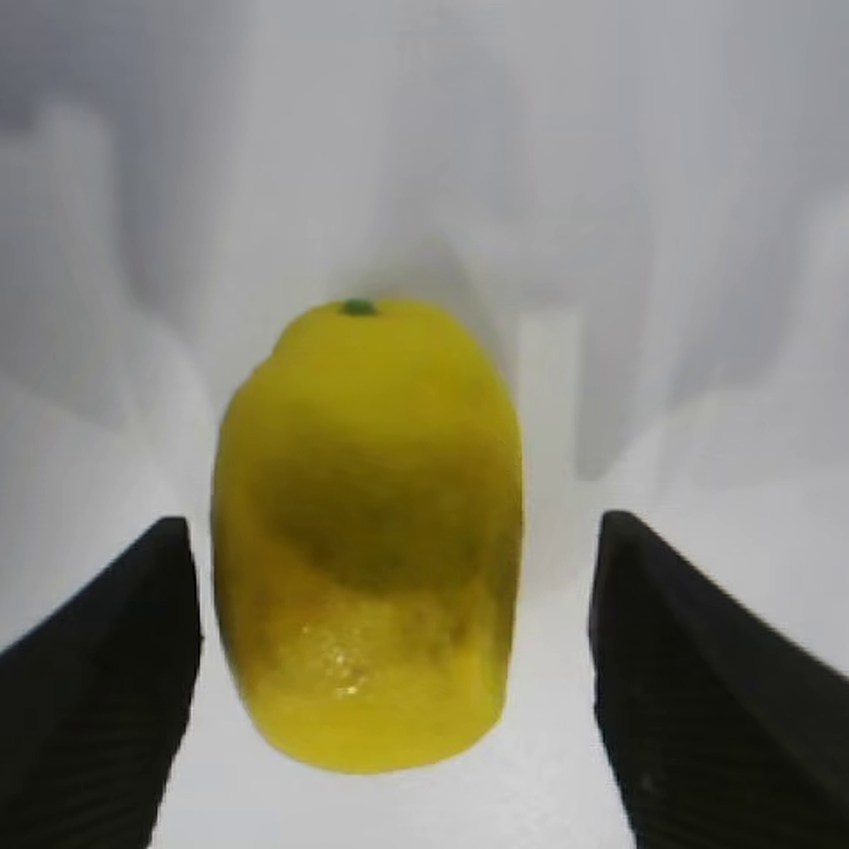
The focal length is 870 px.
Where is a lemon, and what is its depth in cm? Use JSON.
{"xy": [367, 540], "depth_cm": 11.3}
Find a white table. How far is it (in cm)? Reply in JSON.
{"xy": [710, 267], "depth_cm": 14.0}
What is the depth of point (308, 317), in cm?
14.0
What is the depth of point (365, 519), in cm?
11.3
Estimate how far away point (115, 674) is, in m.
0.088
